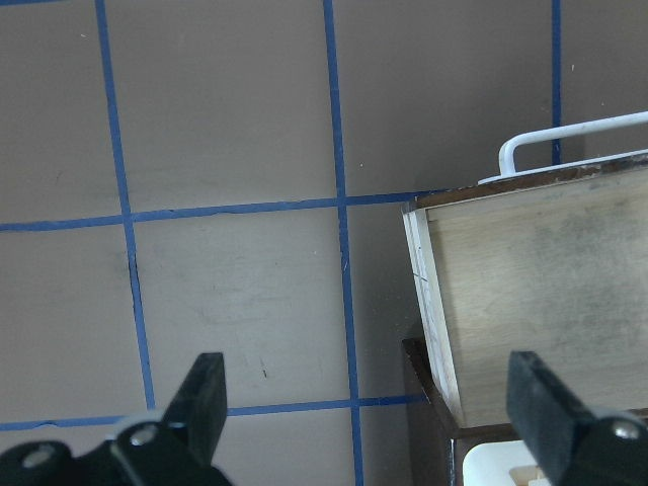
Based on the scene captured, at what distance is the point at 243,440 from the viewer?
0.559 meters

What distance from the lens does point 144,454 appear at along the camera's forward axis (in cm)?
9.3

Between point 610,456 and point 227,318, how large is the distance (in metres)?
0.485

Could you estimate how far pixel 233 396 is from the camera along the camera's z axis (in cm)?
55.2

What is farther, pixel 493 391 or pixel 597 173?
pixel 493 391

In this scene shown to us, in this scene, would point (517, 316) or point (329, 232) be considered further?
point (329, 232)

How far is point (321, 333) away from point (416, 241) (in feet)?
0.683

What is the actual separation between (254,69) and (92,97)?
0.580ft

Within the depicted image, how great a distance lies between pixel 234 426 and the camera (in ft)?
1.826

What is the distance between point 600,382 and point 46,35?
2.116 feet

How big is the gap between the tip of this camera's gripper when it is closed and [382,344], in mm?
398

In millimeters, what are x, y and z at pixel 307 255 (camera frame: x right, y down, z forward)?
(-28, 15, 532)

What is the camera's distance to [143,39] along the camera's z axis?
19.67 inches

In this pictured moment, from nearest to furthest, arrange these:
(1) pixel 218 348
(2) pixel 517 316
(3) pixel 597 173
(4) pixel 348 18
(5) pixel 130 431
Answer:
(5) pixel 130 431, (3) pixel 597 173, (2) pixel 517 316, (4) pixel 348 18, (1) pixel 218 348

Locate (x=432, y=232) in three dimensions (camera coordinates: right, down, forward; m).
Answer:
(0.089, -0.008, 0.418)

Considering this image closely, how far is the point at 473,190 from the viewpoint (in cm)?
35.1

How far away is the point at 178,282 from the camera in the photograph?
0.534 meters

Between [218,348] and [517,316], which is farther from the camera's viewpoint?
[218,348]

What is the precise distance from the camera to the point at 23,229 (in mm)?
524

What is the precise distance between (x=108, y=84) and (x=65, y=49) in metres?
0.058

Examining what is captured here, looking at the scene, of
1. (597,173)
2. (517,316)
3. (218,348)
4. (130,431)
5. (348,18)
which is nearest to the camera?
(130,431)

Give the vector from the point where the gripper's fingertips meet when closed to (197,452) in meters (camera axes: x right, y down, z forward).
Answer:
(-0.044, 0.012, -0.046)

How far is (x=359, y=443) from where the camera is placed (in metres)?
0.561

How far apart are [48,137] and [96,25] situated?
0.130m

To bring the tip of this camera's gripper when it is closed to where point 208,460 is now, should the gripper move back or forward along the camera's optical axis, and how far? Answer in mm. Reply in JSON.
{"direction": "back", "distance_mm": 35}

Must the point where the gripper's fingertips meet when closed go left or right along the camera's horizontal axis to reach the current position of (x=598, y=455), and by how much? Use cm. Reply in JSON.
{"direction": "right", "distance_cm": 3.9}

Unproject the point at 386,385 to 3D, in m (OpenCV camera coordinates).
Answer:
(0.063, 0.167, 0.552)
